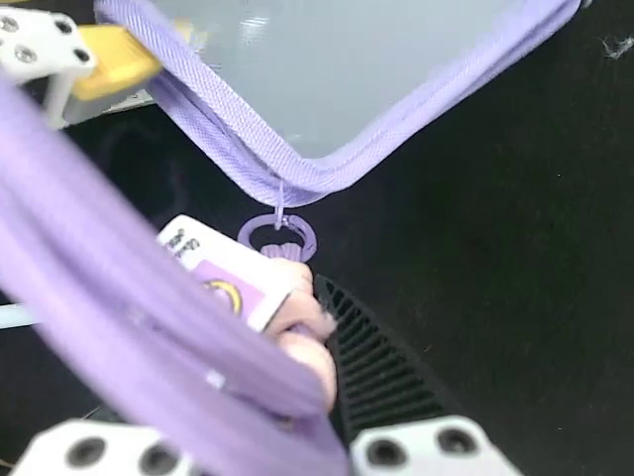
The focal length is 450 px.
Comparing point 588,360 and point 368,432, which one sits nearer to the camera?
point 368,432

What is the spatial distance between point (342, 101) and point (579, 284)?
195mm

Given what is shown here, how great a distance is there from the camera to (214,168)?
0.819ft

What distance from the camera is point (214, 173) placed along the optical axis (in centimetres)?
25.0

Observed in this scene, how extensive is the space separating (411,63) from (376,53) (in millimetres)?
21

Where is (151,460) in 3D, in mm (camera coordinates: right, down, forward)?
(-26, 36, 72)

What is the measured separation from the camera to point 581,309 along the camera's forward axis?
0.298 meters

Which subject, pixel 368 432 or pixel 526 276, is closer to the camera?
pixel 368 432

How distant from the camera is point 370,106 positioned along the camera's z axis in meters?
0.260

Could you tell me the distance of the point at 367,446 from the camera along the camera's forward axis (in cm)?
7.7

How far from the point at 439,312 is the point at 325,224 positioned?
9.2 cm

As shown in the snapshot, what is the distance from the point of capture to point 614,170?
0.957ft

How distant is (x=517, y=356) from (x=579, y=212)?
10.1 cm

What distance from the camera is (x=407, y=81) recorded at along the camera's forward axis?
0.859 feet

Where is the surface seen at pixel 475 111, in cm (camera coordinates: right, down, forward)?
(10.0, -7.4, 27.2)

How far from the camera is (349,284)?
0.887 feet

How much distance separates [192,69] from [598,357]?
31.0cm

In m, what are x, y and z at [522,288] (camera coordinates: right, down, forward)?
(0.136, 0.035, 0.289)

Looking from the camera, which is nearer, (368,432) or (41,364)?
(368,432)

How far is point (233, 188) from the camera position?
0.828 ft

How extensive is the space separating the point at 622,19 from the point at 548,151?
0.098 metres
